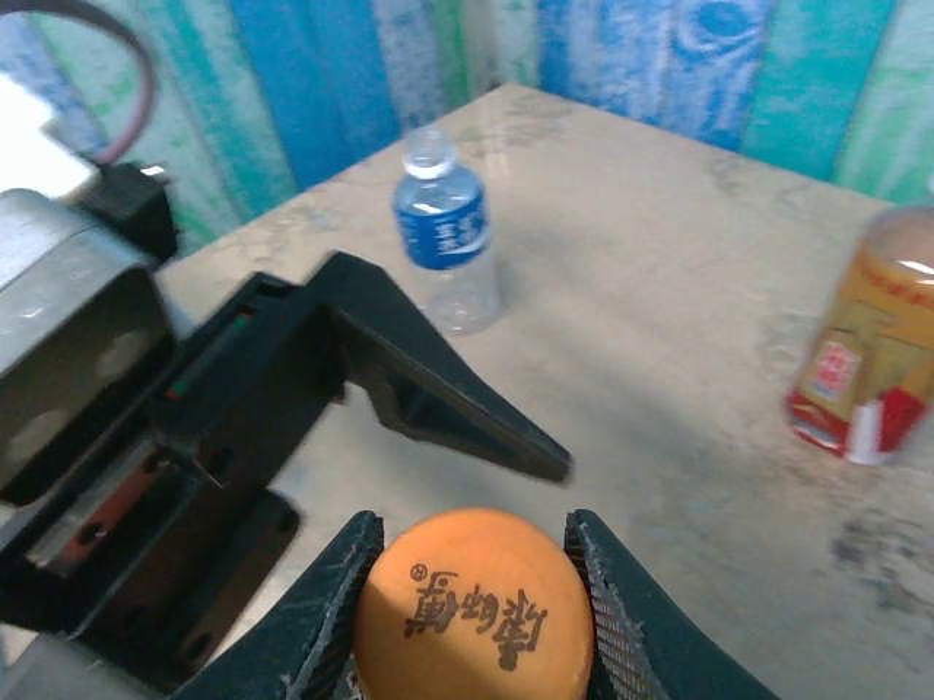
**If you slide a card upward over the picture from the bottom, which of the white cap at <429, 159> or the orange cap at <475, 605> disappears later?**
the white cap

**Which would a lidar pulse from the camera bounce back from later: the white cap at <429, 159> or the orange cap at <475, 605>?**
the white cap

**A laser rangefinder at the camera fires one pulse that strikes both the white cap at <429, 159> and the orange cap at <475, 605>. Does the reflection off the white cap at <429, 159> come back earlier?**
no

